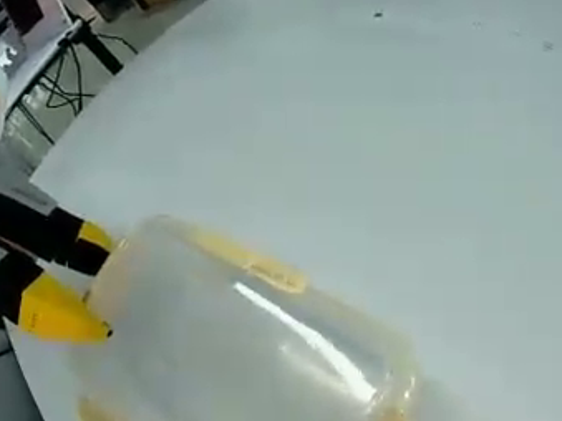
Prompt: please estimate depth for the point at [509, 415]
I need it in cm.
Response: 13 centimetres

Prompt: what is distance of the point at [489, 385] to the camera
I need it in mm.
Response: 141 millimetres

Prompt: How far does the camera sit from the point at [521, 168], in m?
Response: 0.21 metres

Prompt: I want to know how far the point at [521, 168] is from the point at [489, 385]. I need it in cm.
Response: 15 centimetres

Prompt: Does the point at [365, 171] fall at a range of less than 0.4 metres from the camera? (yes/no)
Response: yes

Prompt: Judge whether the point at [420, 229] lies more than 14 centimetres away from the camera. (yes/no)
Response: yes

